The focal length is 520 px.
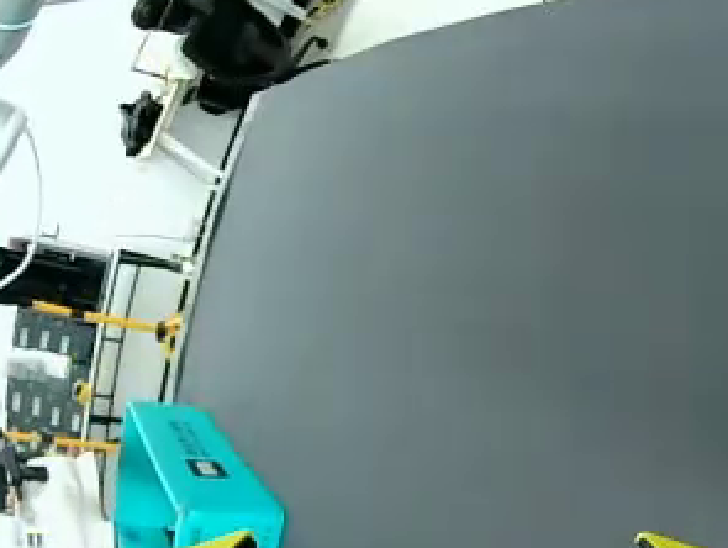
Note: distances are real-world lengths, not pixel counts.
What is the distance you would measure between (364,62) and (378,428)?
1.875 feet

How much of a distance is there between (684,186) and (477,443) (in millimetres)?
280

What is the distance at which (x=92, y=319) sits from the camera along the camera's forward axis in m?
2.377

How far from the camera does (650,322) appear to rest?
1.103 ft

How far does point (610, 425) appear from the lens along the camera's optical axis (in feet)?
1.113

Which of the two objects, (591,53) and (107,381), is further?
(107,381)

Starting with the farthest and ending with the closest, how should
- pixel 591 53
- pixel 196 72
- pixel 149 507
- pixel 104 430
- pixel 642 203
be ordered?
pixel 104 430
pixel 196 72
pixel 149 507
pixel 591 53
pixel 642 203

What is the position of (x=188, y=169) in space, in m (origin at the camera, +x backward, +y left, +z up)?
(-3.217, 1.144, 0.695)

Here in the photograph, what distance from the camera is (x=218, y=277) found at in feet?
3.465

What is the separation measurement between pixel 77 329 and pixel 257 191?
2232 millimetres

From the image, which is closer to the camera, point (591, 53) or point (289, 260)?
point (591, 53)

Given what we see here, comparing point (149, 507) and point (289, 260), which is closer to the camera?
point (289, 260)

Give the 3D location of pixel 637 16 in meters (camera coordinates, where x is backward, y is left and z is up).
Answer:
(-0.407, -0.246, 0.259)

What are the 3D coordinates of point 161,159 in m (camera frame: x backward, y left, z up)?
(-3.099, 1.295, 0.749)

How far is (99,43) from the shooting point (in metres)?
2.730

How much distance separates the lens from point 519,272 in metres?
0.448

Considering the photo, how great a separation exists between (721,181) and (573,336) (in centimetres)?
17.1

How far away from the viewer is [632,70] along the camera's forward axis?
1.312ft

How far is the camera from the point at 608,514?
0.318 metres

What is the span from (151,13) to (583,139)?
7.484ft

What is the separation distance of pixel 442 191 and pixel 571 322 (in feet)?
0.739

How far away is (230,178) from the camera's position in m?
1.154

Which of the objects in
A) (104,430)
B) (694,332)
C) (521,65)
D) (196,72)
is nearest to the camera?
(694,332)
